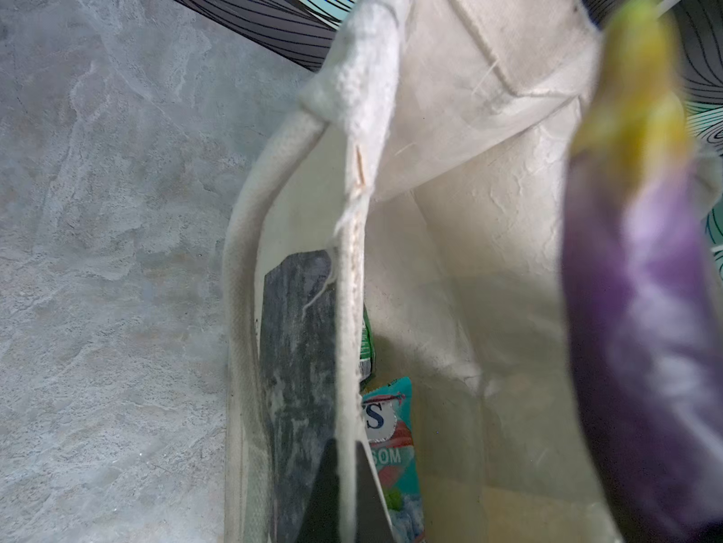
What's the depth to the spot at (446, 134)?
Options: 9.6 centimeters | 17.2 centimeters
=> 17.2 centimeters
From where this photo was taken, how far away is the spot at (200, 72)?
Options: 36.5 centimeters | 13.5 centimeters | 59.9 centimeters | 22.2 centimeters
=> 36.5 centimeters
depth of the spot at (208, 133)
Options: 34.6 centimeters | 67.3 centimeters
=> 34.6 centimeters
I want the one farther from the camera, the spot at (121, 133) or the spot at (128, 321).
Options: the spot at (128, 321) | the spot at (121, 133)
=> the spot at (121, 133)
